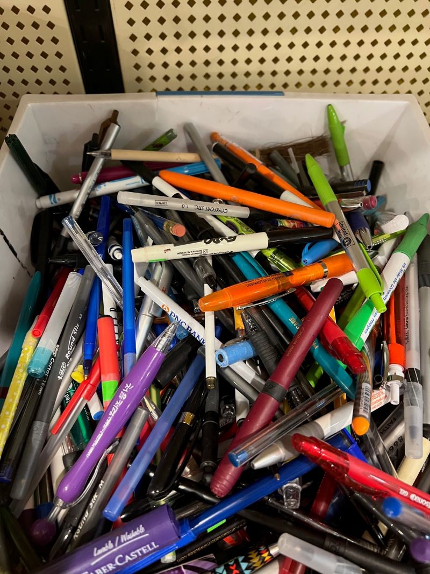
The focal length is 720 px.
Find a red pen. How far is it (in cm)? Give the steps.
Position in the image: (277, 384)
Opposite edges: (214, 493), (337, 279)
Size in the image = sqrt((337 - 214)^2 + (493 - 279)^2) = 247 px
Physical size ≈ 14.1 cm
Distance from the camera = focal length * physical size / size in the image = 720 * 14.1 / 247 = 41.1 cm
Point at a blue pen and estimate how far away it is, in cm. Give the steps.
Position in the image: (95, 290)
Opposite edges: (85, 377), (106, 195)
Size in the image = sqrt((106 - 85)^2 + (377 - 195)^2) = 183 px
Physical size ≈ 12.2 cm
Distance from the camera = focal length * physical size / size in the image = 720 * 12.2 / 183 = 48.0 cm
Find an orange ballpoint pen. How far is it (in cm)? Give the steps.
Position in the image: (248, 198)
Opposite edges: (159, 174), (332, 221)
Size in the image = sqrt((332 - 159)^2 + (221 - 174)^2) = 179 px
Physical size ≈ 12.3 cm
Distance from the camera = focal length * physical size / size in the image = 720 * 12.3 / 179 = 49.5 cm
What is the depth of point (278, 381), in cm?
40.8
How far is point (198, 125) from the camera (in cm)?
54.7
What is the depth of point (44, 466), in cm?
42.7
